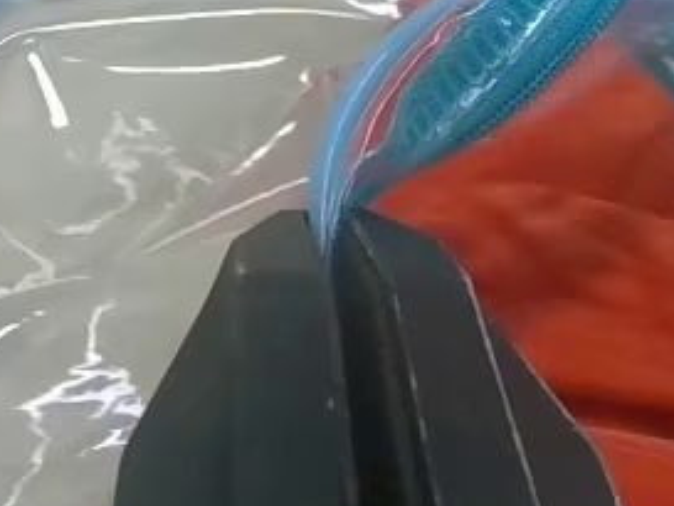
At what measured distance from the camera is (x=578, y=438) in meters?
0.068

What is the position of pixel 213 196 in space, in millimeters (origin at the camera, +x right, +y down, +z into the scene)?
(-28, -13, 221)

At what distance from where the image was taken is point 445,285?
0.077 m

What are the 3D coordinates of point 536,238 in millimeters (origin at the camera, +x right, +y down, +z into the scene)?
(35, -3, 176)

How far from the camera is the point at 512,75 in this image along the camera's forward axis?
0.346ft

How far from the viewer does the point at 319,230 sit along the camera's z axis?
8.7 centimetres

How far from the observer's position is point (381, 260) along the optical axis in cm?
8.0

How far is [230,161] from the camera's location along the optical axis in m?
0.229

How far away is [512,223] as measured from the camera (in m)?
0.175

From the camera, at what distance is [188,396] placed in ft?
0.225

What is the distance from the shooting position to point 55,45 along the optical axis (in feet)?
0.803

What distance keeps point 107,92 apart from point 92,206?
0.038m

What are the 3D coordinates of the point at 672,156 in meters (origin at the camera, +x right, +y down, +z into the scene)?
(0.068, -0.020, 0.202)

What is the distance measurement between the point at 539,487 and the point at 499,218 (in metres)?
0.113

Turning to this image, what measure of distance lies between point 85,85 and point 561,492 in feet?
0.649

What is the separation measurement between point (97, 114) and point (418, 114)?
0.143m
